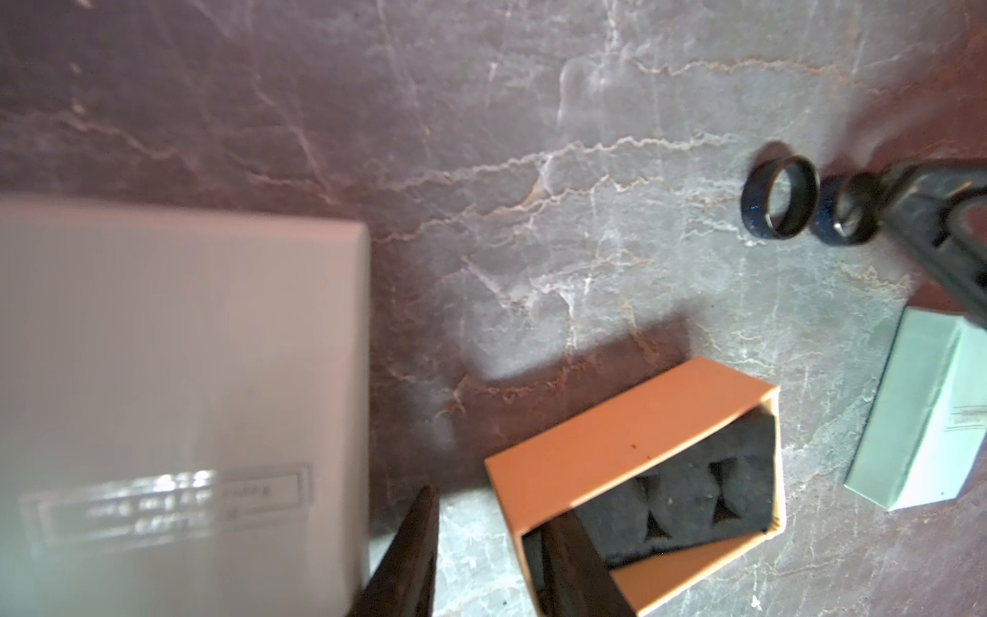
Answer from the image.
**How far is the open orange box @ <635, 428> from the end of the gripper fingers?**
Measured from the fingertips, the open orange box @ <635, 428> is 4.4cm away.

**Give me the side offset to the pale box @ <182, 401>, measured from the fingertips.**
For the fingers to line up with the pale box @ <182, 401>, the hand should shift 4.2cm left.

**Tell me whether the hand should shift up or down, as the wrist camera sees it, to point at the pale box @ <182, 401>.**
In image space, the end effector points at the pale box @ <182, 401> after moving up.

